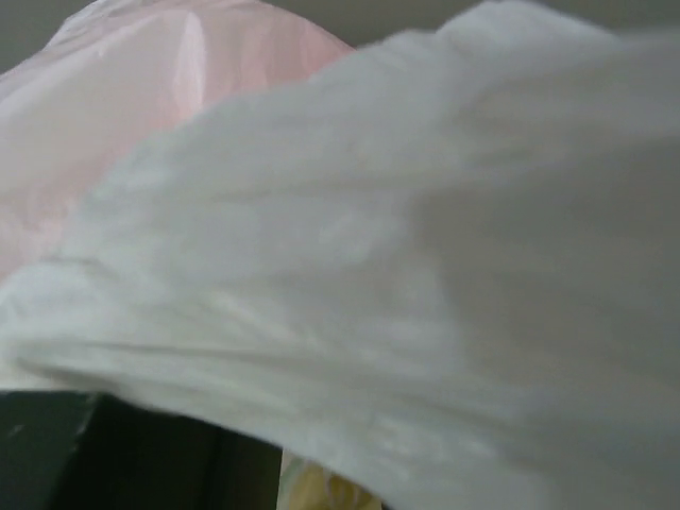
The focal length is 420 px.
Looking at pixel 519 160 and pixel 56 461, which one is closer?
pixel 56 461

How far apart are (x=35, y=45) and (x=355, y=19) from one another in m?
0.231

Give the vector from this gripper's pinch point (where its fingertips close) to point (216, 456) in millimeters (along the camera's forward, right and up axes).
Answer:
(-95, -12, -6)

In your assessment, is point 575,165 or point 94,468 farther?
point 575,165

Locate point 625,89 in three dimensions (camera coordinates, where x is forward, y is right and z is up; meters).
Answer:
(0.147, 0.102, 0.060)

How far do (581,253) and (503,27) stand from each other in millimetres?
99

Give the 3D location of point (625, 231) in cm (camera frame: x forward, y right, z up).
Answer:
(13.2, 9.2, 0.9)

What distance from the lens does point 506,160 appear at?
13.6 centimetres

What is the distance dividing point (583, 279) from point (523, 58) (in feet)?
0.288

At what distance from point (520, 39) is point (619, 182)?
69 millimetres

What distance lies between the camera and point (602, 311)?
122mm

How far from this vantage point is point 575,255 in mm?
128

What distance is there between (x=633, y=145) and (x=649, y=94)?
0.85 inches

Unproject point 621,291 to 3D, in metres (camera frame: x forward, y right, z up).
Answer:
(0.125, 0.086, -0.010)

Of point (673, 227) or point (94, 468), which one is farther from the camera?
point (673, 227)

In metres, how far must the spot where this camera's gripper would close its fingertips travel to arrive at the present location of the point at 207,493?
0.092

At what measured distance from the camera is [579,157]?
0.455 feet

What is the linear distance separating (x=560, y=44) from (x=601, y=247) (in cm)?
8.3

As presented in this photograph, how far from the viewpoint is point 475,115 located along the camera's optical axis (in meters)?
0.143

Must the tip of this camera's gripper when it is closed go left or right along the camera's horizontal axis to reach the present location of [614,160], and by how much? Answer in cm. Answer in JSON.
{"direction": "right", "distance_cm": 9.6}

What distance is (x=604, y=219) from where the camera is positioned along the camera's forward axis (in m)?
0.133

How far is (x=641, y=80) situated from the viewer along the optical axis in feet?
0.483

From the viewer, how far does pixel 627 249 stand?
0.428ft

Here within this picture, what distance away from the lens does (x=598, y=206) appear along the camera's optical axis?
134 mm
